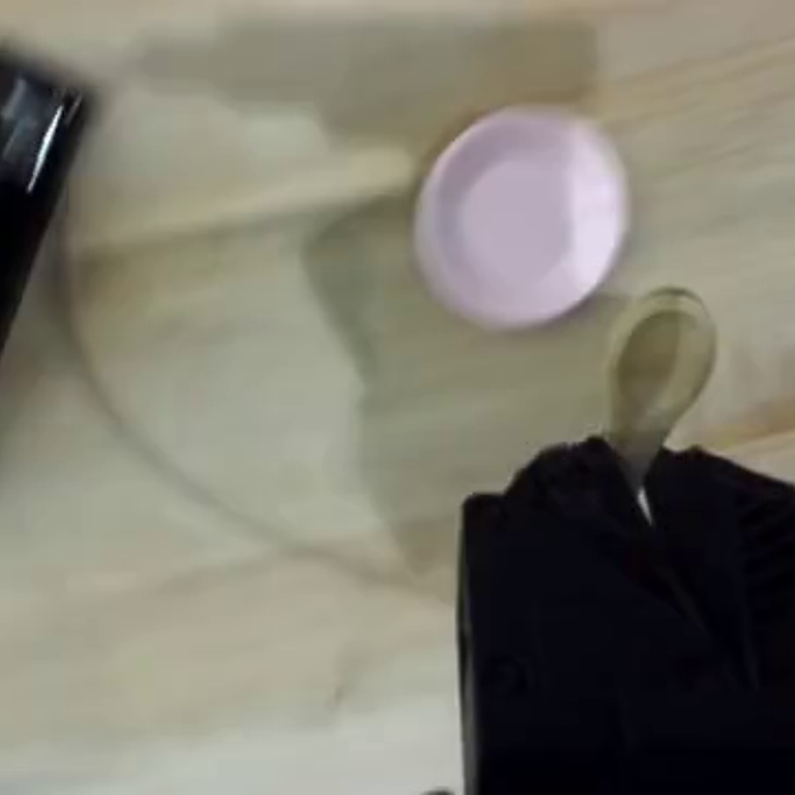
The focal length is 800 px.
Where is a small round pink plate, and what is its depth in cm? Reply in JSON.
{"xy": [522, 208], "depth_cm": 31.6}
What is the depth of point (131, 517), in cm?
34.4
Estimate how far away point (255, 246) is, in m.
0.319
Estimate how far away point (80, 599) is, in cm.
35.2
